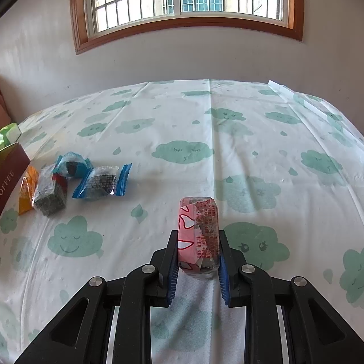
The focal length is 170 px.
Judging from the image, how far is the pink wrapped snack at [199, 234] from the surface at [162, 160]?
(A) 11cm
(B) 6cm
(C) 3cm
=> (A)
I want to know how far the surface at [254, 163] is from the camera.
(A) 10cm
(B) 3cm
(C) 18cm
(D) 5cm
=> (C)
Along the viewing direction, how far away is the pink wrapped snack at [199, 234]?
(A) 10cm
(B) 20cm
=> (A)
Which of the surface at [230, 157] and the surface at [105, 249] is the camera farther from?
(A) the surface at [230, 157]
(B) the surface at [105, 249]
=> (A)
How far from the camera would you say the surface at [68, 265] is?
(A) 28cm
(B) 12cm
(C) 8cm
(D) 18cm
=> (B)
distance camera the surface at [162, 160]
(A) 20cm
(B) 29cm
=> (A)
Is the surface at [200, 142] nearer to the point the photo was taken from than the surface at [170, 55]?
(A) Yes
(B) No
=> (A)
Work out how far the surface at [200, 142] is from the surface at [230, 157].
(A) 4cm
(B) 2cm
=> (A)
